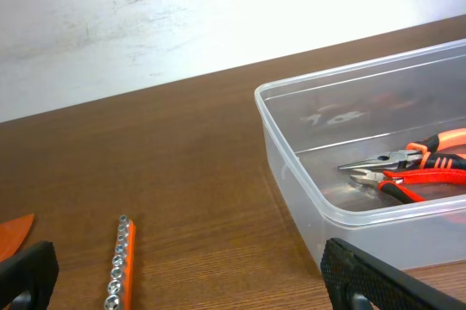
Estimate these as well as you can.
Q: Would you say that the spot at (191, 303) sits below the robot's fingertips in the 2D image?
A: Yes.
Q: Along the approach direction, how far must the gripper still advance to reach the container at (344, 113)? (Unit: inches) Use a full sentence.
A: Depth-wise, along the approach, the container at (344, 113) lies in front of the fingers by 9.4 in.
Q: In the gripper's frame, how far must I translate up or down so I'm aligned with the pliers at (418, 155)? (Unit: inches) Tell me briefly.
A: You'd move 2.2 in down.
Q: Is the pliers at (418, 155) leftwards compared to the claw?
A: No.
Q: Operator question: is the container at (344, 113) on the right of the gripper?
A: Yes.
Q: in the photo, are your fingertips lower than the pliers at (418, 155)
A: Yes.
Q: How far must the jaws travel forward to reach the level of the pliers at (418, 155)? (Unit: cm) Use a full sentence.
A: Along the tool axis, the pliers at (418, 155) sits beyond the tool tip by 19.2 cm.
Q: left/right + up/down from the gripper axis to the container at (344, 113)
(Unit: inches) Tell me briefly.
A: Shift 6.9 in right and 1.0 in down.
